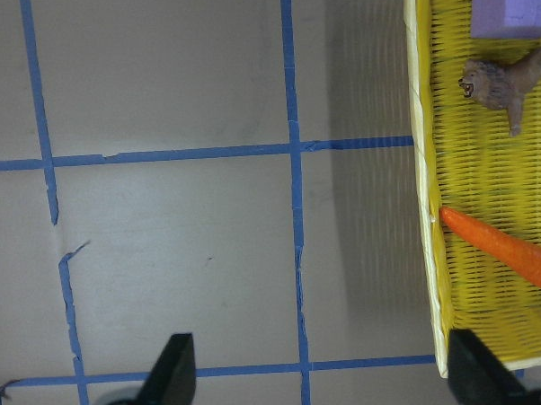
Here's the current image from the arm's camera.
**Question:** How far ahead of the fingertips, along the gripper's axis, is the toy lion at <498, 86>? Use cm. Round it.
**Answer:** Still 22 centimetres.

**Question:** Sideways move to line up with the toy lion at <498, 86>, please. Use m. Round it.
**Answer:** About 0.17 metres to the right, I think.

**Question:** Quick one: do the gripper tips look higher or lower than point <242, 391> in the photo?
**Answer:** In the photo, the gripper tips appear higher than point <242, 391>.

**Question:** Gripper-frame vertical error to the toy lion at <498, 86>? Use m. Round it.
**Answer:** It's 0.13 metres up in the gripper's frame.

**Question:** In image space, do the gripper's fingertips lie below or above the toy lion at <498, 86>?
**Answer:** In the 2D image, the gripper's fingertips are below the toy lion at <498, 86>.

